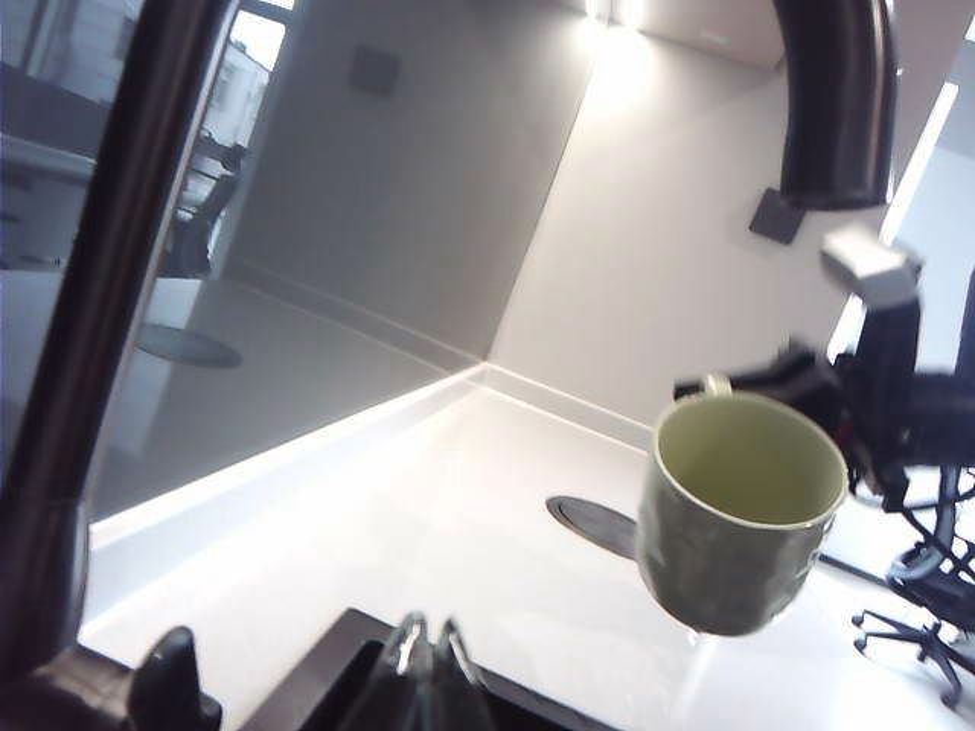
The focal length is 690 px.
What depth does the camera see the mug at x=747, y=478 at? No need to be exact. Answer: 38 cm
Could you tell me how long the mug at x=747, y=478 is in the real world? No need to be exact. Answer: 12 cm
